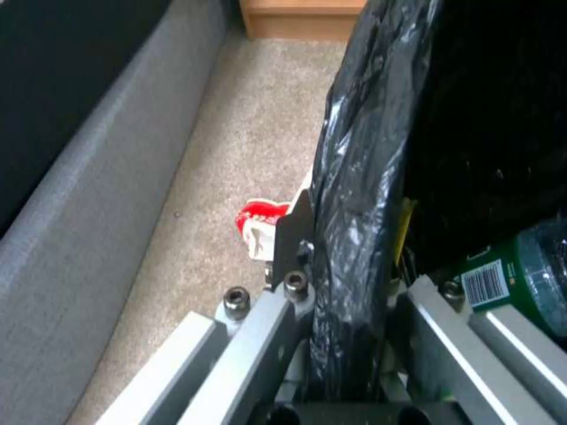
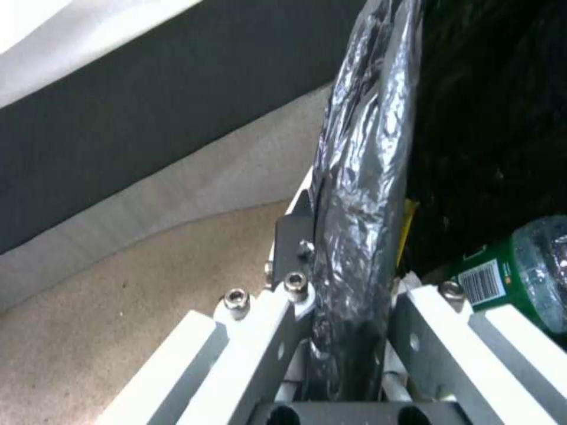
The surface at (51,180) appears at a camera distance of 30.0 cm.
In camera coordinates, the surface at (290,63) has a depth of 32.1 cm.
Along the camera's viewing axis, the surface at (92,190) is 32.5 cm out.
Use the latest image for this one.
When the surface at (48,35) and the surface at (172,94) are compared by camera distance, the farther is the surface at (172,94).
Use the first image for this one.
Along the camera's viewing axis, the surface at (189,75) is 58.0 cm out.
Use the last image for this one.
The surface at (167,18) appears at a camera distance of 25.0 cm.
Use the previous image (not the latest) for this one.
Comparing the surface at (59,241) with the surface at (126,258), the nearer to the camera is the surface at (59,241).
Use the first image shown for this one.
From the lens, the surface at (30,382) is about 34.0 cm away.
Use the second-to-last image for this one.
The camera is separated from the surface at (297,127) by 53.2 cm.
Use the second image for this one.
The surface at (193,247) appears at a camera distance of 50.1 cm.
